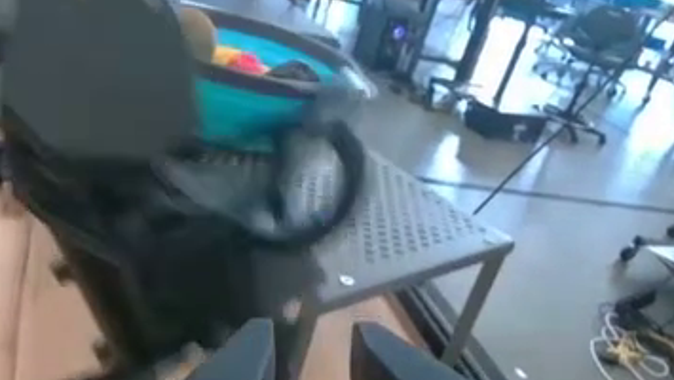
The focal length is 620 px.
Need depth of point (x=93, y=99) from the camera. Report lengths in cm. It's about 18.9 centimeters away.
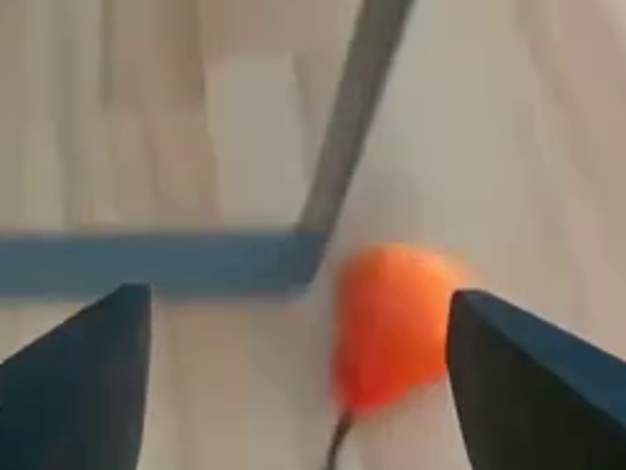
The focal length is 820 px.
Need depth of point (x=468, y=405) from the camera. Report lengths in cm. It's about 10.2 centimeters away.
